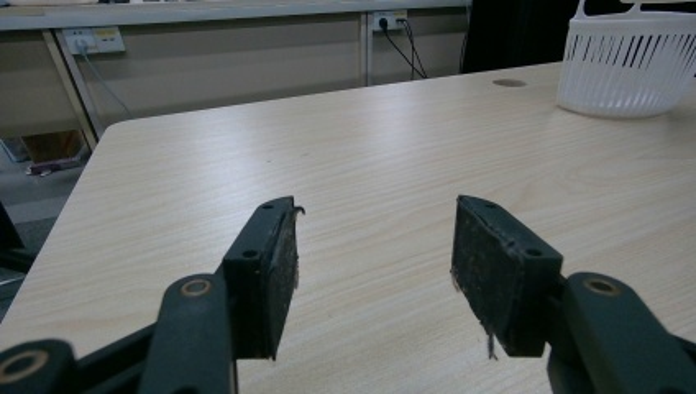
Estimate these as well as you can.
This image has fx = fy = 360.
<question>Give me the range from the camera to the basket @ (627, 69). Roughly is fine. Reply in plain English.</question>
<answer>Roughly 35 cm.</answer>
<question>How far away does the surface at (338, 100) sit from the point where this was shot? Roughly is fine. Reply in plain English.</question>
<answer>Its depth is about 48 cm.</answer>
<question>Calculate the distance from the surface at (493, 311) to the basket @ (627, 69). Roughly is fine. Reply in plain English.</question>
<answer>Roughly 40 cm.</answer>
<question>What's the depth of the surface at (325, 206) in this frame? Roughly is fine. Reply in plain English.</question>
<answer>It's about 26 cm away.</answer>
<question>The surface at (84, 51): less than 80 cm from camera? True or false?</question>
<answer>false</answer>
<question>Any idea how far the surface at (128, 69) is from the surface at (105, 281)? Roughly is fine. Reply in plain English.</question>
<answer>My estimate is 141 cm.</answer>
